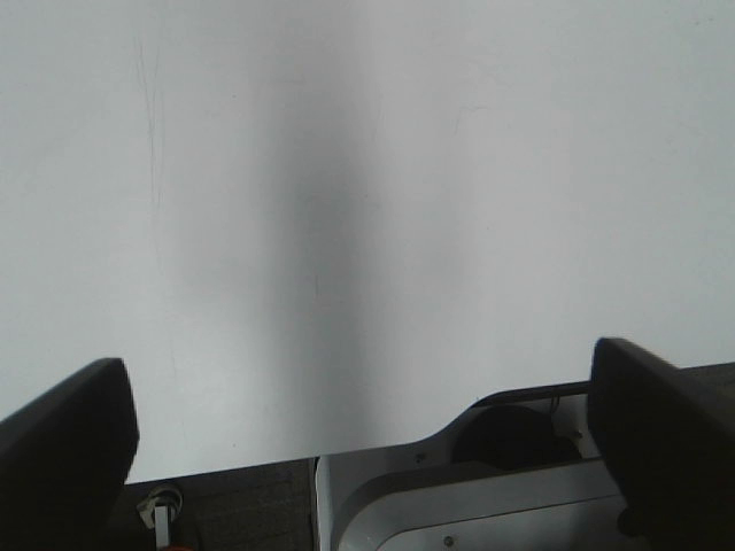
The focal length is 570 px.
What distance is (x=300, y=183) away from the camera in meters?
0.34

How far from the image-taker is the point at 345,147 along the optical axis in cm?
34.0

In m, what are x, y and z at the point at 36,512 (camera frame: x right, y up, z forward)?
(-0.050, -0.040, 0.087)

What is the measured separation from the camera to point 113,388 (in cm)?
11.1

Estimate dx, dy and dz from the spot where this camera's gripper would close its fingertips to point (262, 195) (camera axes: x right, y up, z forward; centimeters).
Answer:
(-6.0, 6.4, 21.3)

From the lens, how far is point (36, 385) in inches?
12.57

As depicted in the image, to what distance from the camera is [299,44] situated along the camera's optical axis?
33.1 centimetres

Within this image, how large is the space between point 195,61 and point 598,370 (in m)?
0.28

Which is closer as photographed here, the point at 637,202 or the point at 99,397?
the point at 99,397

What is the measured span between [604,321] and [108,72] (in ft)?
1.12

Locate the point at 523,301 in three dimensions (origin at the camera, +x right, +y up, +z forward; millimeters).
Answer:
(102, -33, 368)

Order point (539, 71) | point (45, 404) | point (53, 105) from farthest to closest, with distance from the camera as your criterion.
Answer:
point (539, 71)
point (53, 105)
point (45, 404)

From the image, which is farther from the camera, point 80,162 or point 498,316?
point 498,316

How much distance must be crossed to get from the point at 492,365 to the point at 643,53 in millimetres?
225

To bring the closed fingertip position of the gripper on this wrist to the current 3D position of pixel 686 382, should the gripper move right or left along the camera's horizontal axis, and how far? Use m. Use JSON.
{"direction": "right", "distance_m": 0.055}

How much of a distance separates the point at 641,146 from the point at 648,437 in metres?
0.32

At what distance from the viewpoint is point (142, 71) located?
31.7 centimetres

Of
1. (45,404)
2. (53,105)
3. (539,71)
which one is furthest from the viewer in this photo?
(539,71)

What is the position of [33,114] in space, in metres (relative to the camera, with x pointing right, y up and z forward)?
(-0.179, 0.074, 0.309)

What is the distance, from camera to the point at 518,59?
35.5 centimetres

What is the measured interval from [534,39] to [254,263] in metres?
0.22

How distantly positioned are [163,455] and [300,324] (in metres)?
0.11

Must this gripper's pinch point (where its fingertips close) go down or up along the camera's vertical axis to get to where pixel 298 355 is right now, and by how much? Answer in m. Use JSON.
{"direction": "down", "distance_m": 0.032}

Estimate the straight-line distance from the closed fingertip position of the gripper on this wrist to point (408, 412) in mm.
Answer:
250

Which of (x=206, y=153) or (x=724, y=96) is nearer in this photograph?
(x=206, y=153)

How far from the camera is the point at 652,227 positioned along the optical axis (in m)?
0.38

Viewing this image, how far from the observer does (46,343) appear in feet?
1.04
